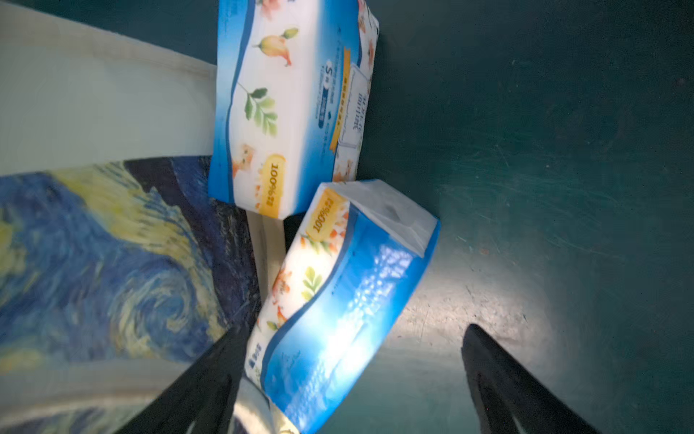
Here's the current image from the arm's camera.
point (451,29) depth from viewpoint	17.0 centimetres
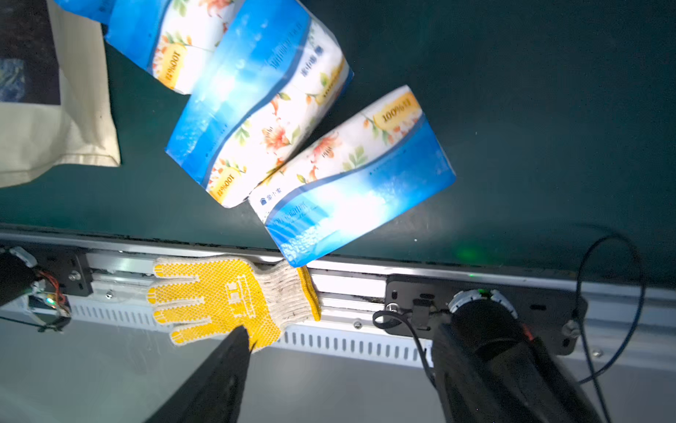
point (439,124) depth from viewpoint	23.2 centimetres
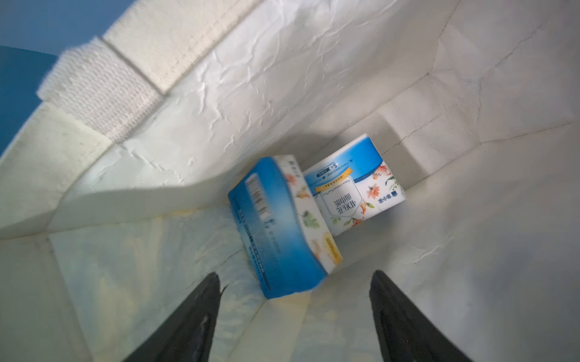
point (458,339) depth from viewpoint	12.7 centimetres
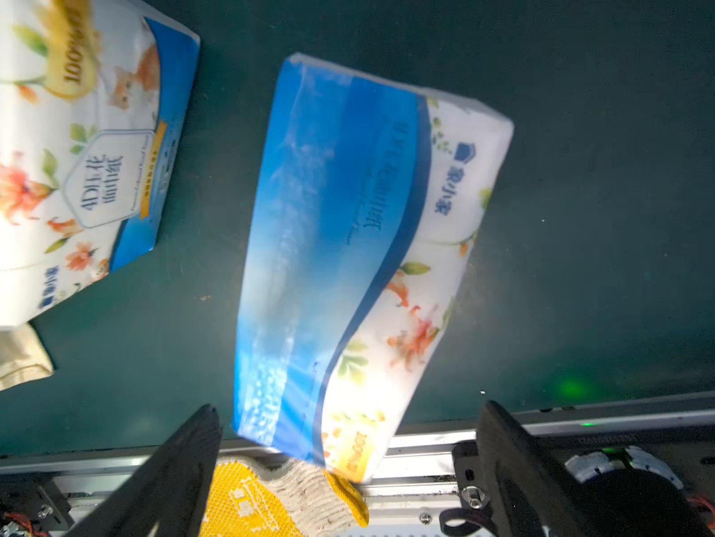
point (119,249) depth from viewpoint	15.9 centimetres
